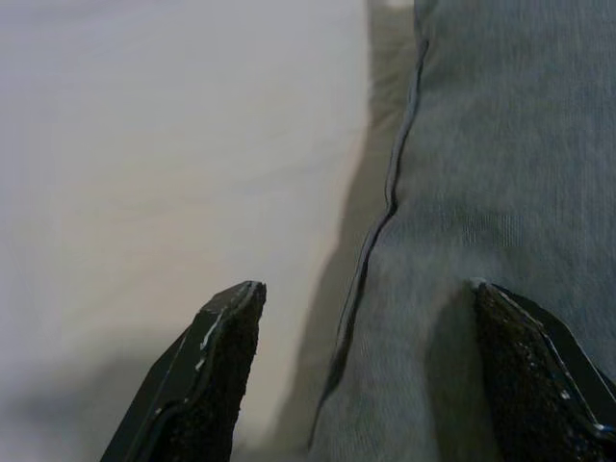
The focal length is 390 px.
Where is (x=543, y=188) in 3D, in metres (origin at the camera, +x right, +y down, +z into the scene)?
(0.066, -0.012, 0.111)

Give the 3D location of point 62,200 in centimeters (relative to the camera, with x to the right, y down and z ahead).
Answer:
(-12.6, -1.5, 19.8)

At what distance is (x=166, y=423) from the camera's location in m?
0.063

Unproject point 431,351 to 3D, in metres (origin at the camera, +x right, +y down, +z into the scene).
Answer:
(0.033, 0.033, 0.108)

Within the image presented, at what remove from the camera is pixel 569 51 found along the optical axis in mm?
128

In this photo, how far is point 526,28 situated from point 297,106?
0.487 ft

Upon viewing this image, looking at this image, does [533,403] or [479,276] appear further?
[479,276]

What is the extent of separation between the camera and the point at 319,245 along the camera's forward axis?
0.213 meters

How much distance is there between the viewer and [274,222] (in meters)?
0.215

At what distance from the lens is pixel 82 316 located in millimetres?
172

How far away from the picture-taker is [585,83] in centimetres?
11.9

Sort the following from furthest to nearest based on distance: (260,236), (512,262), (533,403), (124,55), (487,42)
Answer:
1. (124,55)
2. (260,236)
3. (487,42)
4. (512,262)
5. (533,403)

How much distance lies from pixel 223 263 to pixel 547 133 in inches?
5.80

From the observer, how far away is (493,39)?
152 mm

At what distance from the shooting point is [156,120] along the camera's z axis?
235 millimetres

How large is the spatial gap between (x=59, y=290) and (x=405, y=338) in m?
0.153

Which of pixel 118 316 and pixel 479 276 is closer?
pixel 479 276

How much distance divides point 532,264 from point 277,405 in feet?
0.387

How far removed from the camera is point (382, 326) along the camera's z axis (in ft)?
0.397

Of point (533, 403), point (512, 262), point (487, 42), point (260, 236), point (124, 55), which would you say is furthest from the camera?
point (124, 55)

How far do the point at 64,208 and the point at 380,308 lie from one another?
0.166m

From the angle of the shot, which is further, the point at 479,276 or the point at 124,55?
the point at 124,55

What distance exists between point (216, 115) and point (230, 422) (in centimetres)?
20.0
